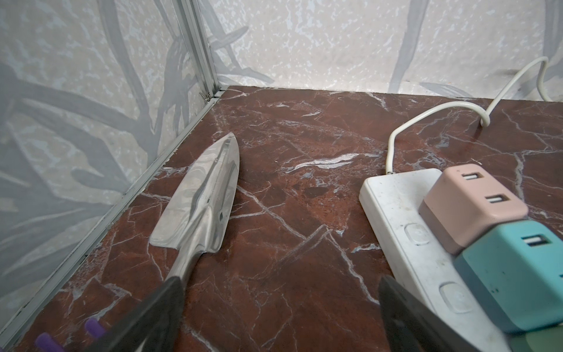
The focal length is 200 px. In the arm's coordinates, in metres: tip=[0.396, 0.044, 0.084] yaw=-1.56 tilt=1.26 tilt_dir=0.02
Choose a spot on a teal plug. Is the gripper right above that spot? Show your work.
Teal plug: at (515, 267)
Spot straight below the gripper: (286, 323)
Gap right in the picture ~ 0.118 m
Gap up in the picture ~ 0.007 m
Picture right, in the arm's axes = (cos(yaw), sin(yaw)) = (cos(-1.56), sin(-1.56)) = (0.011, -1.000)
Picture up, in the arm's axes = (-sin(yaw), cos(yaw)) = (1.000, 0.011)
Move = gap right * picture right + gap up * picture up = 0.118 * (0.011, -1.000) + 0.007 * (1.000, 0.011) = (0.008, -0.118) m
New position = tip + move = (0.396, 0.044) + (0.008, -0.118) = (0.404, -0.074) m
Distance to move = sqrt(0.008**2 + (-0.118)**2) = 0.118 m
Lined up (within 0.02 m)? 0.118 >= 0.02, so no
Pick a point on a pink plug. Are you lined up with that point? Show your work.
Pink plug: at (469, 201)
Spot straight below the gripper: (286, 323)
Gap right in the picture ~ 0.114 m
Gap up in the picture ~ 0.041 m
Picture right, in the arm's axes = (cos(yaw), sin(yaw)) = (cos(-1.56), sin(-1.56)) = (0.011, -1.000)
Picture up, in the arm's axes = (-sin(yaw), cos(yaw)) = (1.000, 0.011)
Move = gap right * picture right + gap up * picture up = 0.114 * (0.011, -1.000) + 0.041 * (1.000, 0.011) = (0.042, -0.114) m
New position = tip + move = (0.396, 0.044) + (0.042, -0.114) = (0.438, -0.070) m
Distance to move = sqrt(0.042**2 + (-0.114)**2) = 0.121 m
Lined up (within 0.02 m)? 0.121 >= 0.02, so no
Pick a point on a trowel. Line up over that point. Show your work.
Trowel: at (207, 195)
Spot straight below the gripper: (286, 323)
Gap right in the picture ~ -0.078 m
Gap up in the picture ~ 0.100 m
Picture right, in the arm's axes = (cos(yaw), sin(yaw)) = (cos(-1.56), sin(-1.56)) = (0.011, -1.000)
Picture up, in the arm's axes = (-sin(yaw), cos(yaw)) = (1.000, 0.011)
Move = gap right * picture right + gap up * picture up = -0.078 * (0.011, -1.000) + 0.100 * (1.000, 0.011) = (0.099, 0.079) m
New position = tip + move = (0.396, 0.044) + (0.099, 0.079) = (0.495, 0.123) m
Distance to move = sqrt(0.099**2 + 0.079**2) = 0.127 m
Lined up before the move (within 0.02 m)? 0.127 >= 0.02, so no
